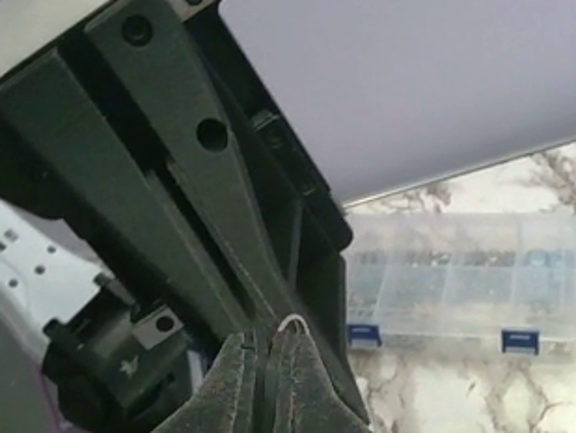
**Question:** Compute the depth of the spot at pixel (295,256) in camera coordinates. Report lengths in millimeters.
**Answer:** about 203 millimeters

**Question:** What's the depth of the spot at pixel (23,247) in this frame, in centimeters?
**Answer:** about 47.7 centimeters

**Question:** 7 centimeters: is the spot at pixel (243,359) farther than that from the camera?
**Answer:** yep

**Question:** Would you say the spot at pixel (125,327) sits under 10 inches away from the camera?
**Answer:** nope

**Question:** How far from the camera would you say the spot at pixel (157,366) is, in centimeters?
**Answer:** about 47.6 centimeters

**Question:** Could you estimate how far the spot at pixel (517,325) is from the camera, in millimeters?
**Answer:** about 524 millimeters

